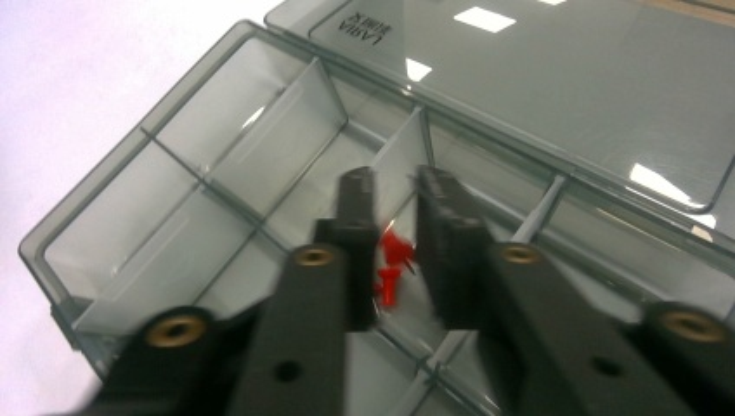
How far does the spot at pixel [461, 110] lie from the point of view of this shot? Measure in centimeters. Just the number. 16.8
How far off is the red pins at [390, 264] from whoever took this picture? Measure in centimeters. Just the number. 14.3
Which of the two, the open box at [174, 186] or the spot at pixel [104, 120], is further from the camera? spot at pixel [104, 120]
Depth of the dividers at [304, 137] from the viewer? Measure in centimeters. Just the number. 16.0
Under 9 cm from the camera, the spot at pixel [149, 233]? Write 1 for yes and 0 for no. 0
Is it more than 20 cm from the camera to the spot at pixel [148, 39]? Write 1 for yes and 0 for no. 1
